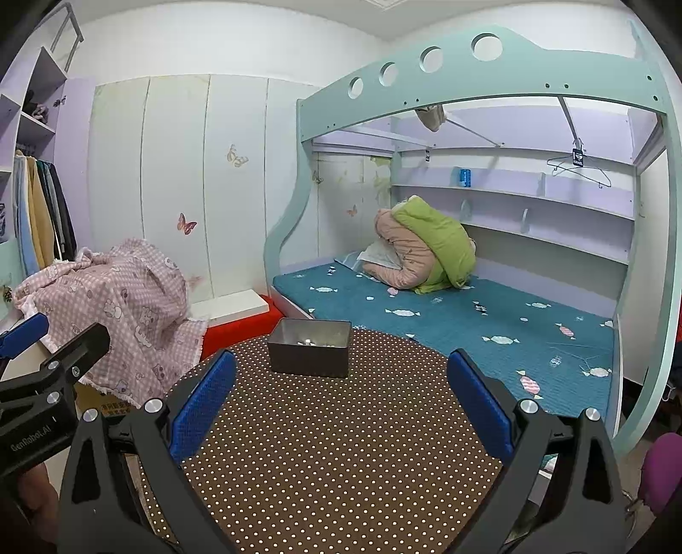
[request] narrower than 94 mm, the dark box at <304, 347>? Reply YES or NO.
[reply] NO.
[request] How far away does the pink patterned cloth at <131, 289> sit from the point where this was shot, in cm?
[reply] I'd say 73.0 cm.
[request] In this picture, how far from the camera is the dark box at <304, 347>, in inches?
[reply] 16.9 in from the camera.
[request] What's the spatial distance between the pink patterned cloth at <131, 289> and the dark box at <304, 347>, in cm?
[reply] That's roughly 76.1 cm.
